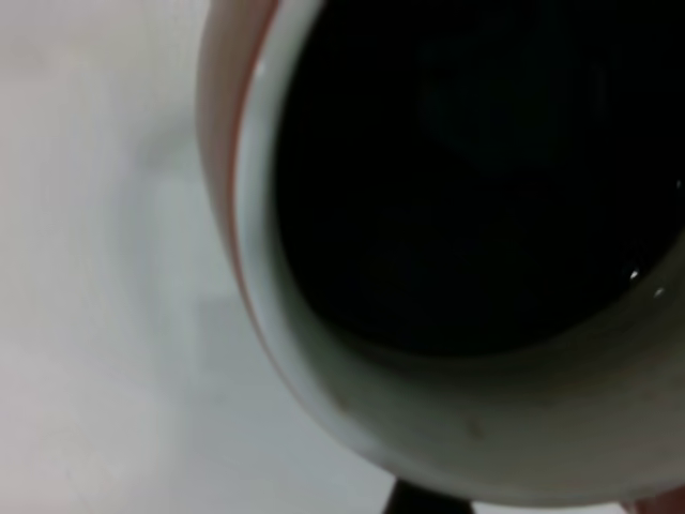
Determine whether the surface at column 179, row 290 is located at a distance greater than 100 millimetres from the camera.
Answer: Yes
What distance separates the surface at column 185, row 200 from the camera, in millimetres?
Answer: 180 millimetres
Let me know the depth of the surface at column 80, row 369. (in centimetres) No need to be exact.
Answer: 20 centimetres
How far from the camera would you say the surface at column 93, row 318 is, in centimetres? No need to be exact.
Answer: 19 centimetres
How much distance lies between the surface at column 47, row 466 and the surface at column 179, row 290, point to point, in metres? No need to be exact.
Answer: 0.07 metres
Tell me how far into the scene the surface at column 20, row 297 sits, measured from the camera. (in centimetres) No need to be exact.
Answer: 18 centimetres
